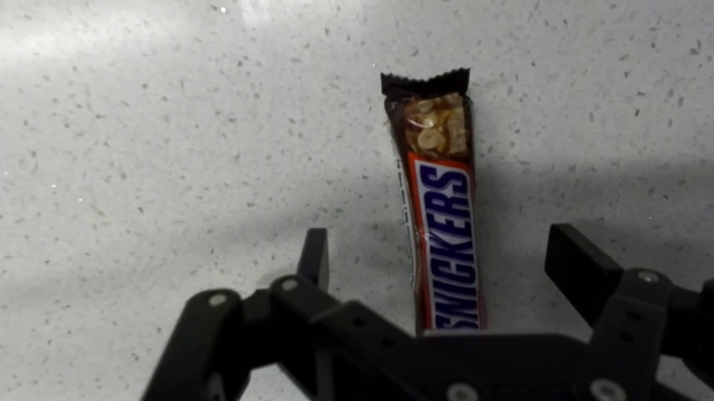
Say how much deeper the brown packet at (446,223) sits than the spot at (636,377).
Around 0.086 m, I think.

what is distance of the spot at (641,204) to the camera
I'd estimate 0.174 m.

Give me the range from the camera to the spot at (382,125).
Approximately 0.172 m.

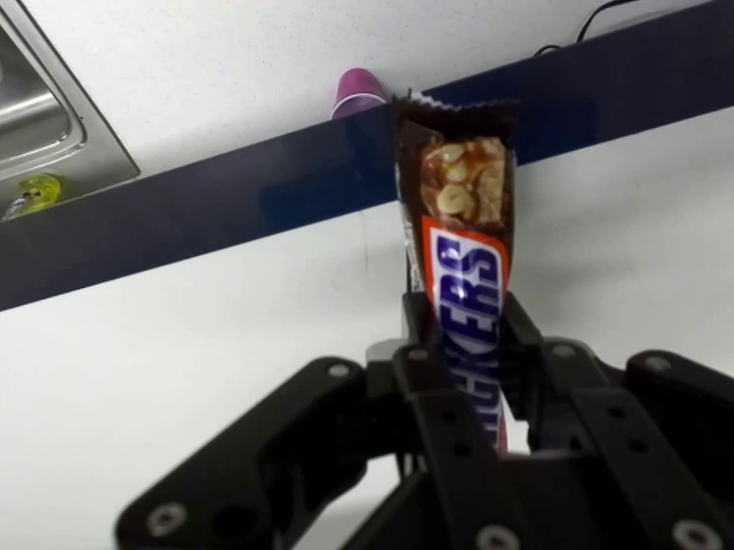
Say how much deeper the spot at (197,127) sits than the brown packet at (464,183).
Around 0.751 m, I think.

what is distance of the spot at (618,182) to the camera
I'd estimate 0.200 m.

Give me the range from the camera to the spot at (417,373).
Approximately 0.117 m.

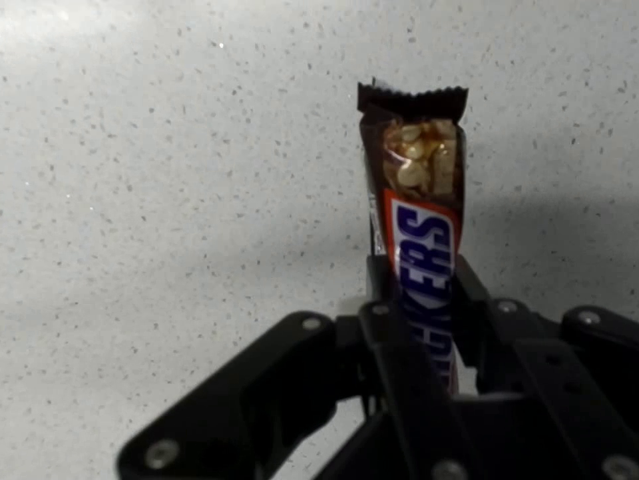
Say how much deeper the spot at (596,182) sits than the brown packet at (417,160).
Around 0.093 m, I think.

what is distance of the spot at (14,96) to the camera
I'd estimate 0.245 m.

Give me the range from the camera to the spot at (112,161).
Approximately 0.250 m.

